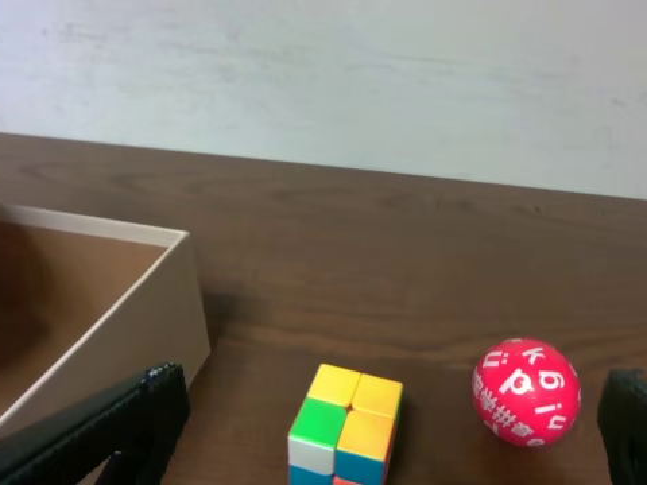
gripper-frame offset to the colour cube at <341, 435> ... Left by 2.2 cm, down by 10.4 cm and forward by 8.2 cm
the red lettered ball at <527, 392> horizontal offset from tool tip ... Right by 7.7 cm
fingertip plane to the red lettered ball at <527, 392> ... 11.3 cm
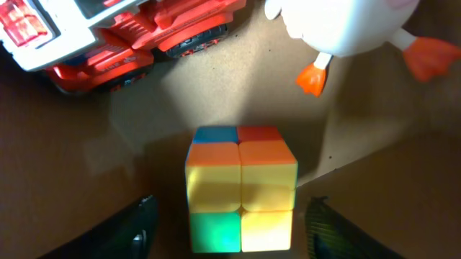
gripper-frame offset to the white-and-pink duck toy at <344, 27> ... Right by 4.5 cm, up by 6.9 cm and forward by 2.6 cm
